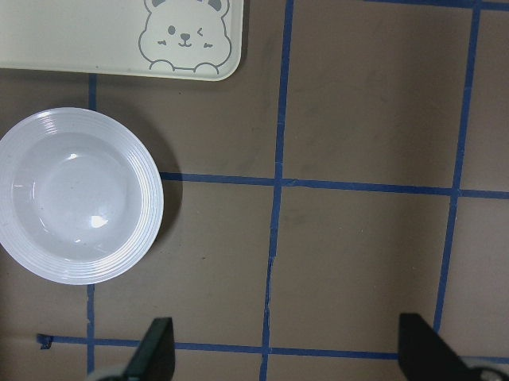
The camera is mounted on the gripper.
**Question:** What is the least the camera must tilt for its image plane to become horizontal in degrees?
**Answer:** 7

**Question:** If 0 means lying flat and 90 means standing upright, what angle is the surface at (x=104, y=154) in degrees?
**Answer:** 32

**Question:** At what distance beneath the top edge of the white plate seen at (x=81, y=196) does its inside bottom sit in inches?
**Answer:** 1.1

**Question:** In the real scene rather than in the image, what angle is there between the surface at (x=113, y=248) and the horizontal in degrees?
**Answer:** 28

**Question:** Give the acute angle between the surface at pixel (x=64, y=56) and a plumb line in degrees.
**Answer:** 89

